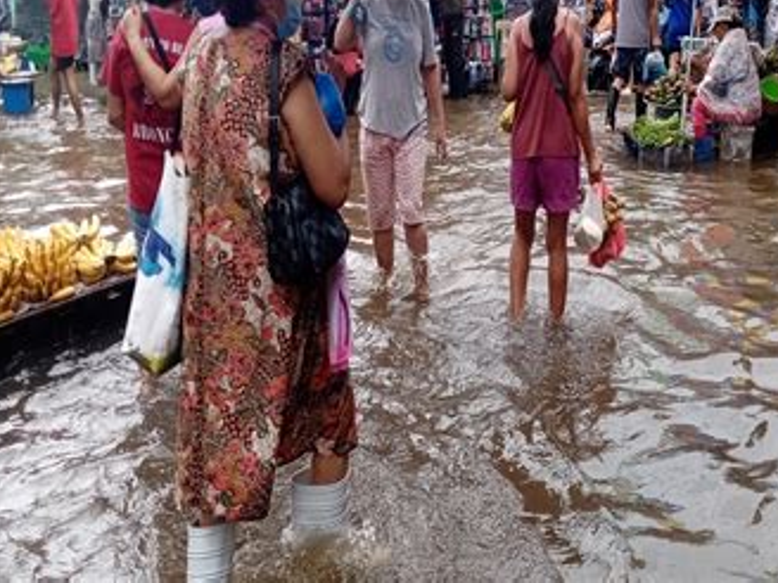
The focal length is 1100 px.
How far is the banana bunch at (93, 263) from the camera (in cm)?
580.9
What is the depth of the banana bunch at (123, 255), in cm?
594.1
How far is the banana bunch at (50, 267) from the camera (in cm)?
558.8
